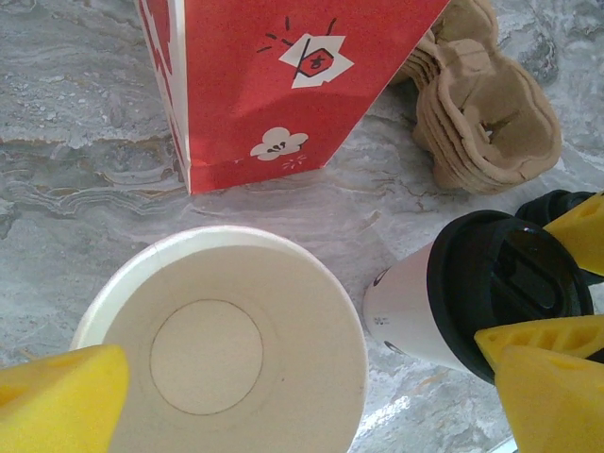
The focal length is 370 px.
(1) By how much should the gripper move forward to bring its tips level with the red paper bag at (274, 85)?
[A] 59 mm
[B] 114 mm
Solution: [B]
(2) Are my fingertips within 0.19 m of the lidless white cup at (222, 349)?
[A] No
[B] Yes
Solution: [B]
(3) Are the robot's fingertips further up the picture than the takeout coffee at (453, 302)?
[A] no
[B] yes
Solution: [A]
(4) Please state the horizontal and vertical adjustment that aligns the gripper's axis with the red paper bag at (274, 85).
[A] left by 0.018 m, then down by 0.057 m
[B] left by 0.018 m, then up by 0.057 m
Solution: [B]
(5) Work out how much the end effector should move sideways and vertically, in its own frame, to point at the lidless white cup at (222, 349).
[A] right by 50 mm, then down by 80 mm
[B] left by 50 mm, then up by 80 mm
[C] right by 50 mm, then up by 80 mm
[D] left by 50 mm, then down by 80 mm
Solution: [D]
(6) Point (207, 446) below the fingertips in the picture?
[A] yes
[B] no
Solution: [A]
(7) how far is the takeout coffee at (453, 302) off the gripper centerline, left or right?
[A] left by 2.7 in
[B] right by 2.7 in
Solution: [B]
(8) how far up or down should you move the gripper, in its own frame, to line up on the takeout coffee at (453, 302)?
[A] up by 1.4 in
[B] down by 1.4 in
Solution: [B]
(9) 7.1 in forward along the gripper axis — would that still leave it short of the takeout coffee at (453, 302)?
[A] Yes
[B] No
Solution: [B]
